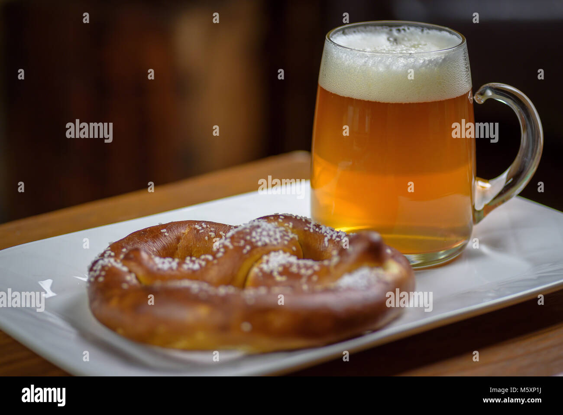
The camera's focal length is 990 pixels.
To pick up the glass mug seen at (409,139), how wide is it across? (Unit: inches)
4.6 inches

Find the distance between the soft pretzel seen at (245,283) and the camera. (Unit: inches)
17.7 inches

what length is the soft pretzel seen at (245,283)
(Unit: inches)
5.6 inches

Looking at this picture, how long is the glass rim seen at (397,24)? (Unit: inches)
3.0 inches

